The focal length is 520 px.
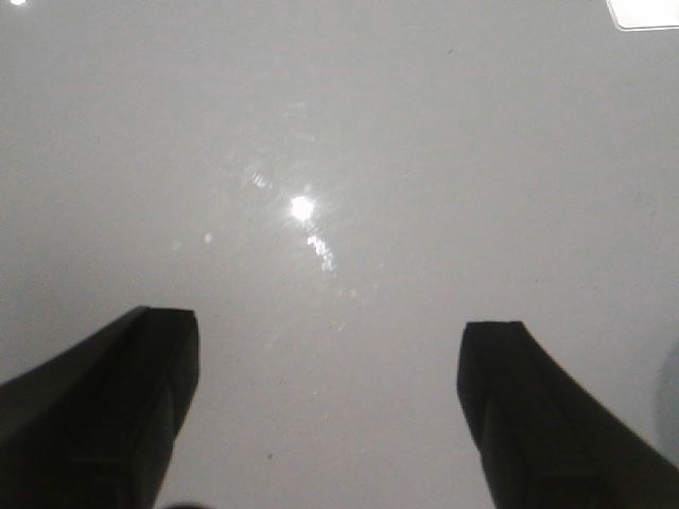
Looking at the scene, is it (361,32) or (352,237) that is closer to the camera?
(352,237)

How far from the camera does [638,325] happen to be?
0.381 metres

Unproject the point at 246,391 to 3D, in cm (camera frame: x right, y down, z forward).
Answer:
(-6.6, 11.4, 36.9)

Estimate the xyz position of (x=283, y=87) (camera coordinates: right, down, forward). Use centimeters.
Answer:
(-5.2, -13.3, 48.3)

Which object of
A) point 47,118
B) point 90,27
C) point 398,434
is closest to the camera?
point 398,434

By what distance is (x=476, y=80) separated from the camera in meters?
0.478

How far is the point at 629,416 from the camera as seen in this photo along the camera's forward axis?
0.355 metres

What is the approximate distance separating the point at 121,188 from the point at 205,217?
0.080 metres

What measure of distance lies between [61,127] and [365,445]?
377 mm

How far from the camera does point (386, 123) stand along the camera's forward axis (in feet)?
1.516

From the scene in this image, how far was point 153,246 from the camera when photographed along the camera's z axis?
419 millimetres

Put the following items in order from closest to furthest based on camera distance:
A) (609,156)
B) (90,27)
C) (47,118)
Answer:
(609,156)
(47,118)
(90,27)

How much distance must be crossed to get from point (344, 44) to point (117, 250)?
0.280 metres

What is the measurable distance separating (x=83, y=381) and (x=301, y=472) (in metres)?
0.299

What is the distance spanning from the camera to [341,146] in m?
0.453

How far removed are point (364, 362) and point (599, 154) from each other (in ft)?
0.870

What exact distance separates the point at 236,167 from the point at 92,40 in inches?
8.30

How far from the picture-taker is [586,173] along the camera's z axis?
434 mm

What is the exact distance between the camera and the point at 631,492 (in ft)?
0.216

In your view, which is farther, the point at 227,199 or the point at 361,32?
the point at 361,32

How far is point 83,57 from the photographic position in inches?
19.85

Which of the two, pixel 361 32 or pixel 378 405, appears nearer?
pixel 378 405

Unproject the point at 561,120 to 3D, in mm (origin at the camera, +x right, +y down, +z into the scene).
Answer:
(193, -97, 457)
